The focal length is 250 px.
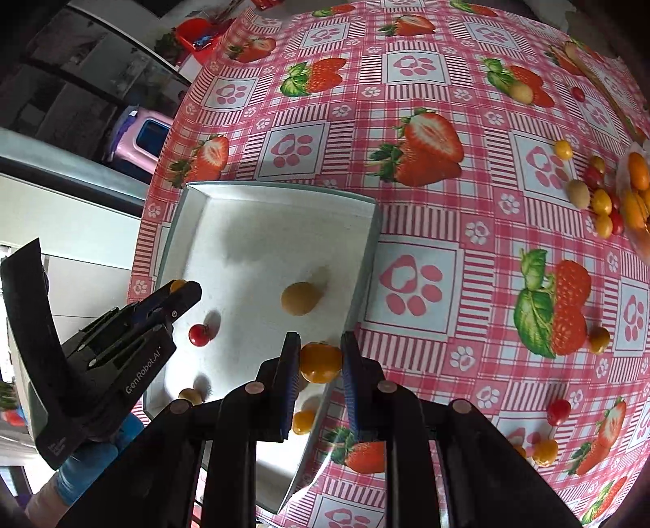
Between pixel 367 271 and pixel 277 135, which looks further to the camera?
pixel 277 135

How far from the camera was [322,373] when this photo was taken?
0.114 m

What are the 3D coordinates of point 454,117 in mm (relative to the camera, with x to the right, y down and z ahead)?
(126, -149, 172)

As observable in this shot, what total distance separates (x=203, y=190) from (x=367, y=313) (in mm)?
217

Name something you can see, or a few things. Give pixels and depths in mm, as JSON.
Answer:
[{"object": "orange tomato", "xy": [320, 362], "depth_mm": 114}]

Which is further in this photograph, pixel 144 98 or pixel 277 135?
pixel 144 98

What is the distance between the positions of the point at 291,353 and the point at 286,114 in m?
0.262

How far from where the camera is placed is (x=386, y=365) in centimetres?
17.4

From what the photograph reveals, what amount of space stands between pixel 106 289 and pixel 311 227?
1332mm

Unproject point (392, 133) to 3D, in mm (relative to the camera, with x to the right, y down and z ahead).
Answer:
(67, -131, 194)

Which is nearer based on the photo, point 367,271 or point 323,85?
point 367,271

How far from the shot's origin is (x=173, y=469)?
0.128 ft

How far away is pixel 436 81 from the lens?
0.179m

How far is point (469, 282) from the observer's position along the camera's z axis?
15.9 cm

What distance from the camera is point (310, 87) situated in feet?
0.776

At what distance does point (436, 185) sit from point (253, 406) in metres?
0.192

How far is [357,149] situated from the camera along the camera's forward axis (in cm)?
20.5

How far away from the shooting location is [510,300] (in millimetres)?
145
